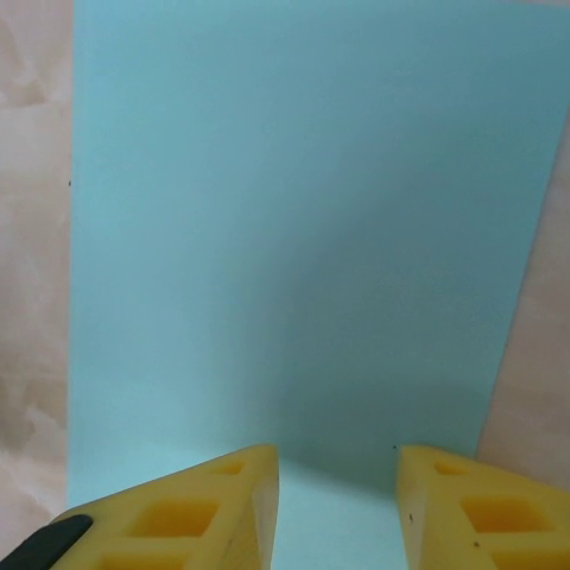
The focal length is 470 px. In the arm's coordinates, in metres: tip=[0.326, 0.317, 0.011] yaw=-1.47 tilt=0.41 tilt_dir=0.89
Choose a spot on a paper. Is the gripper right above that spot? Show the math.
Paper: at (309, 183)
Going straight down, the gripper lands at: (343, 462)
Gap right in the image ≈ -0.006 m
Gap up in the image ≈ 0.055 m
Image right, in the arm's axes = (cos(yaw), sin(yaw)) = (cos(-1.47), sin(-1.47)) = (0.101, -0.995)
Image up, in the arm's axes = (-sin(yaw), cos(yaw)) = (0.995, 0.101)
Move = gap right × image right + gap up × image up = -0.006 × (0.101, -0.995) + 0.055 × (0.995, 0.101) = (0.054, 0.012) m
New position = tip + move = (0.326, 0.317) + (0.054, 0.012) = (0.380, 0.329) m
Length of the move = √(0.054² + 0.012²) = 0.055 m
Lined up (within 0.02 m)? 0.055 ≥ 0.02, so no
